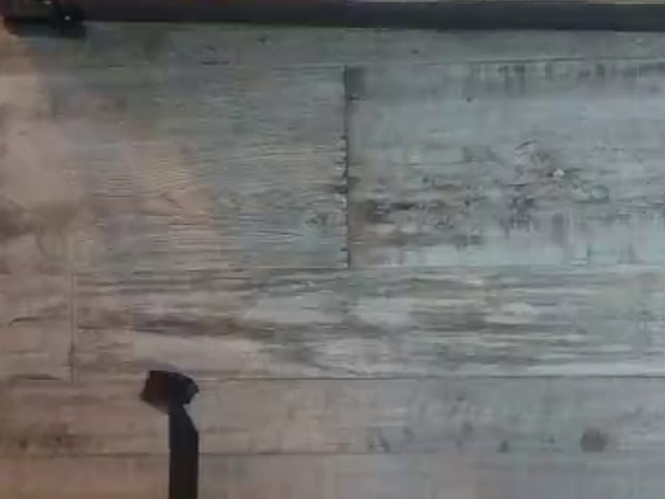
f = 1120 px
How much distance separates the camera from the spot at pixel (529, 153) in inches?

28

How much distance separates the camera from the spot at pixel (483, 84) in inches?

28

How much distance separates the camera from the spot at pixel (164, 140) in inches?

29

